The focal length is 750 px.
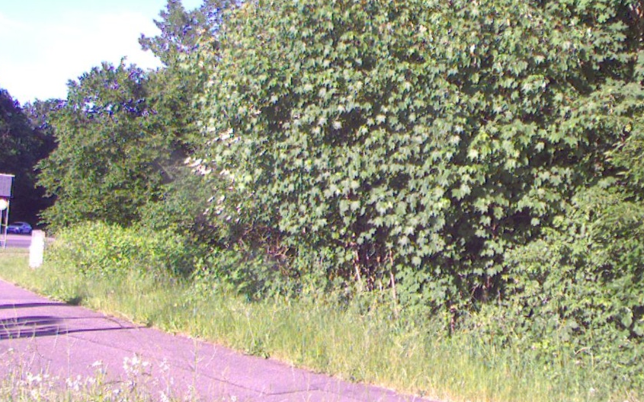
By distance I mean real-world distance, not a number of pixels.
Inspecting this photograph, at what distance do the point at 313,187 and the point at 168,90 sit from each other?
20292 millimetres

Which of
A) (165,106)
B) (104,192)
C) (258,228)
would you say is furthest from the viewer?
(165,106)

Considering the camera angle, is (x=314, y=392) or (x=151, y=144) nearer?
(x=314, y=392)

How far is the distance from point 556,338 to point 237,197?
719 centimetres

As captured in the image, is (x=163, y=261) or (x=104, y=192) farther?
(x=104, y=192)

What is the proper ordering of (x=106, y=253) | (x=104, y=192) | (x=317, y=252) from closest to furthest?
1. (x=317, y=252)
2. (x=106, y=253)
3. (x=104, y=192)

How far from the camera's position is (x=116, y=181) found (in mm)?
28262

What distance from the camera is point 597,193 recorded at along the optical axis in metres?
7.91

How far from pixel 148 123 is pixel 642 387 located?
23.5m

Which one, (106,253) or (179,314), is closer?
(179,314)

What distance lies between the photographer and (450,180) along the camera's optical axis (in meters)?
9.18

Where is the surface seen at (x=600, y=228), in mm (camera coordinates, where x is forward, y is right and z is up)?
(8897, 3352, -325)

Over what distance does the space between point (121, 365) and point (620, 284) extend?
18.8 ft

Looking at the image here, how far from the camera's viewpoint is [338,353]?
872 centimetres

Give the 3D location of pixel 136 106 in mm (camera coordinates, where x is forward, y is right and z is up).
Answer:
(30000, -7166, 3455)

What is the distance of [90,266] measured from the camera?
17.2 metres

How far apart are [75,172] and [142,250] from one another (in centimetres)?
1244

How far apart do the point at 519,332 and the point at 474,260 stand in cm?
229

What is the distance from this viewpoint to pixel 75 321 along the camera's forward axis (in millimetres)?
11140

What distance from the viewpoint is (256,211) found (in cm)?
1541

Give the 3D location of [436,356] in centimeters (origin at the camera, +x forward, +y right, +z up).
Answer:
(876, 136, -178)

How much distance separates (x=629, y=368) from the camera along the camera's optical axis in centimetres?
779

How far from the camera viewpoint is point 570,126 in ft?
27.4
